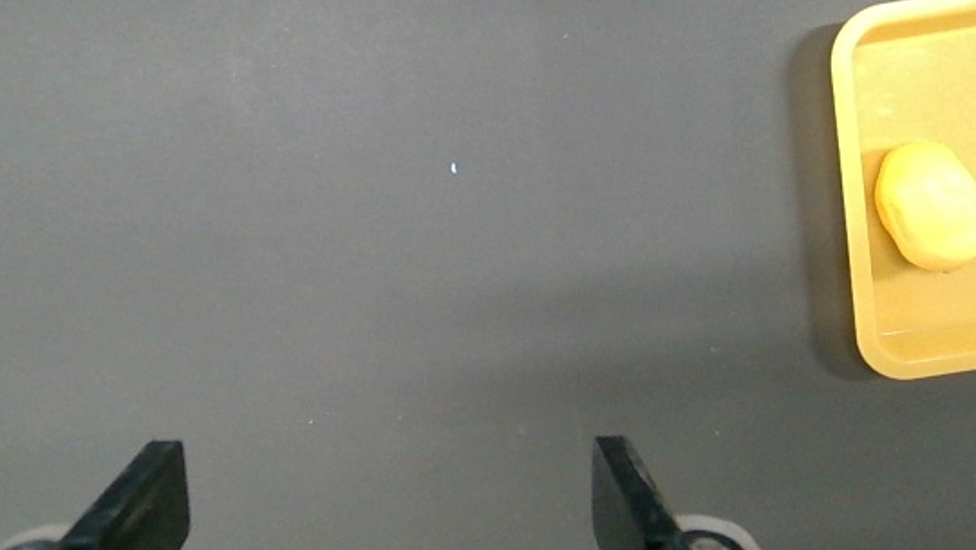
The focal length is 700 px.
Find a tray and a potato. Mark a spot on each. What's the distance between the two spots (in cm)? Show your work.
Tray: at (852, 122), depth: about 48.2 cm
Potato: at (933, 203), depth: about 44.1 cm
Offset across the image: about 6.4 cm
Depth offset = 48.2 - 44.1 = 4.1 cm
Distance = sqrt(offset across the image^2 + depth offset^2) = sqrt(6.4^2 + 4.1^2) = 7.6 cm
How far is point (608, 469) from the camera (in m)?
0.14
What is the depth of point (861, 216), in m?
0.49
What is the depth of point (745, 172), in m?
0.51
